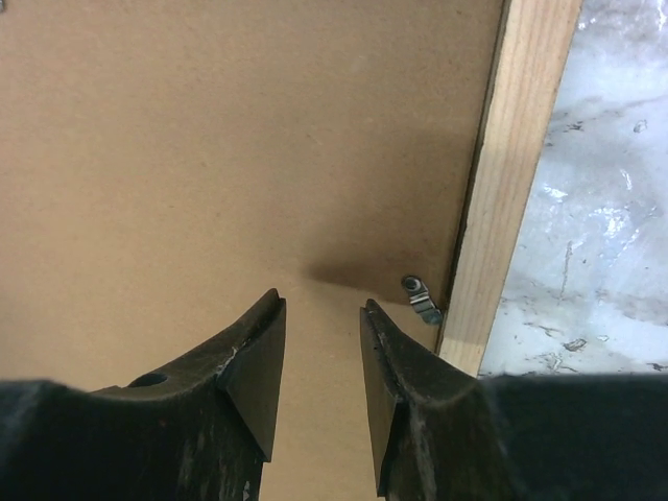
* **the small metal clip near column 421, row 297 / the board near column 229, row 136 distance:** 92 millimetres
* **depth at pixel column 262, row 138:** 142 millimetres
* **camera range to pixel column 518, row 297:** 153 millimetres
